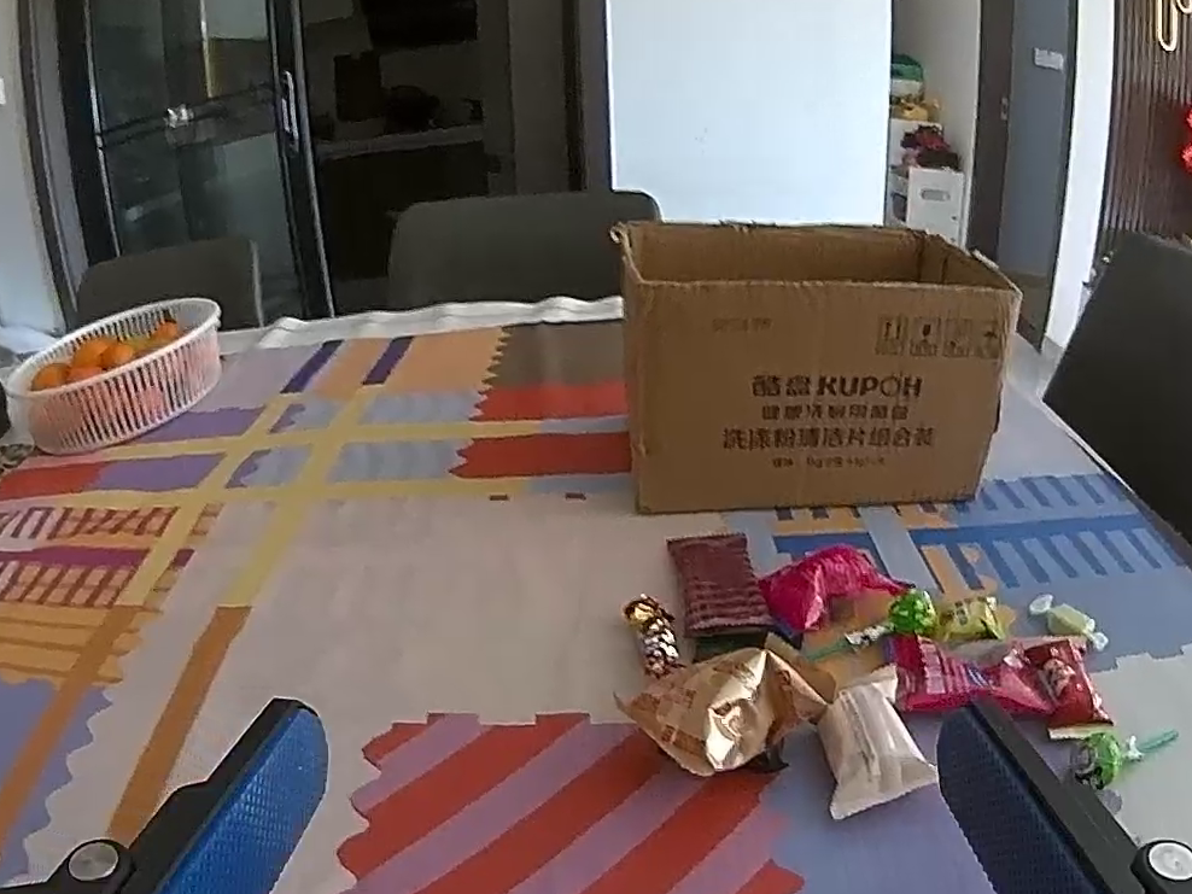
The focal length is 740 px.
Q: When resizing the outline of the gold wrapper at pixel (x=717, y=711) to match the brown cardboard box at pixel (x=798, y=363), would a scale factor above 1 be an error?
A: no
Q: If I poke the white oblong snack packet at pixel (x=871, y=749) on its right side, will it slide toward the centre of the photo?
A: yes
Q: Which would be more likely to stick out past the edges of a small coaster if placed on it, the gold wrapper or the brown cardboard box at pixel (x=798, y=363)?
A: the brown cardboard box
